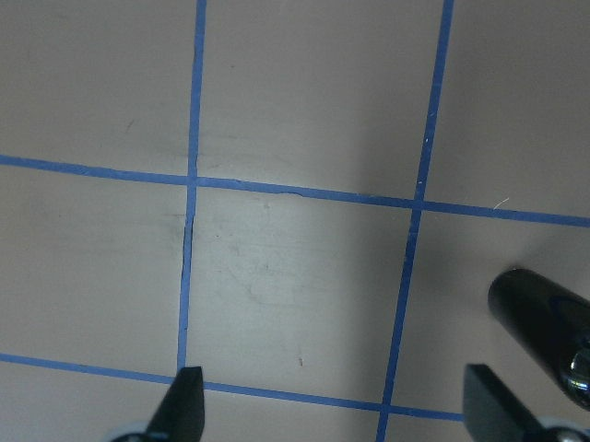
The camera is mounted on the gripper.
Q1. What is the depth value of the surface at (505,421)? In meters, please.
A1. 0.116

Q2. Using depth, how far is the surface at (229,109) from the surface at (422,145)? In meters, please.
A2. 0.203

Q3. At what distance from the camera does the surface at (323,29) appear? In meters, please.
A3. 0.423

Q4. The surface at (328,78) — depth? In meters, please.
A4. 0.431

